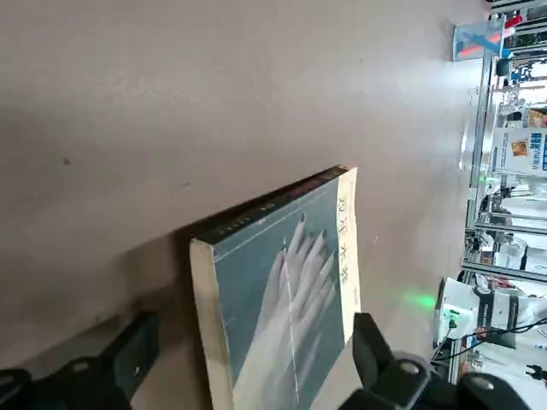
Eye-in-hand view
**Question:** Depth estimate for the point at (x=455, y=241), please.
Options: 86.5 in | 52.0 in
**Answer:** 52.0 in

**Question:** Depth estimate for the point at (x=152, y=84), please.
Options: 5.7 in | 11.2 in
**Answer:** 5.7 in

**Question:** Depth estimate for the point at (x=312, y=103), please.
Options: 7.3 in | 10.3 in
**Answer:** 10.3 in

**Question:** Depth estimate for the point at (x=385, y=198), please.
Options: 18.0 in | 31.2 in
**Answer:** 18.0 in

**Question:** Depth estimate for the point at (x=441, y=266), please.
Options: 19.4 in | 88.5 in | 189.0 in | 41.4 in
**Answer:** 41.4 in

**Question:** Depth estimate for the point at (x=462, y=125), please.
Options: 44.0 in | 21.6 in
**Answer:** 44.0 in

